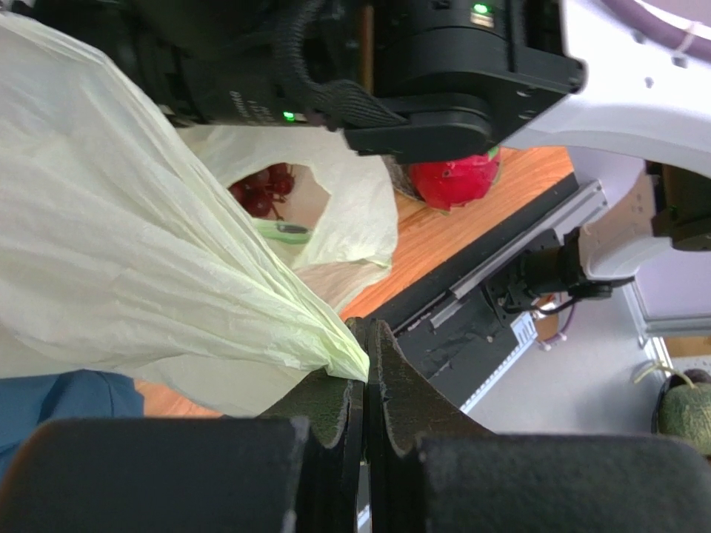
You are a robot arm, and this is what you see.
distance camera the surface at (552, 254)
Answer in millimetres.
608 mm.
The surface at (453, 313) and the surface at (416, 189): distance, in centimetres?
16.0 cm.
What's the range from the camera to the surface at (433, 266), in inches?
22.4 in.
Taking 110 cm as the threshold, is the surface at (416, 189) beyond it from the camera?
No.
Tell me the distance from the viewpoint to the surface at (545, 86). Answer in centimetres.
16.6 cm.
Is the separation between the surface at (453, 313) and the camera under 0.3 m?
No.
